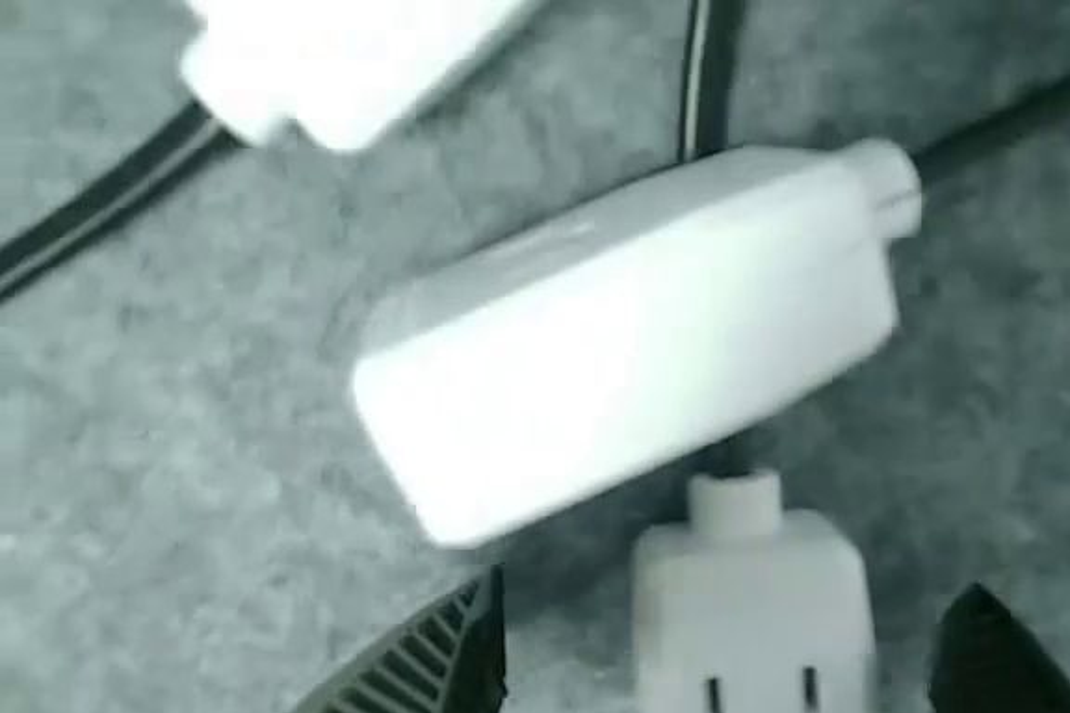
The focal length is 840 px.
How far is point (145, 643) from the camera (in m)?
0.150
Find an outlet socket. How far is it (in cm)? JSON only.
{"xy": [753, 689], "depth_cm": 11.3}
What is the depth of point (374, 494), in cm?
13.8
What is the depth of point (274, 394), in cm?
13.0
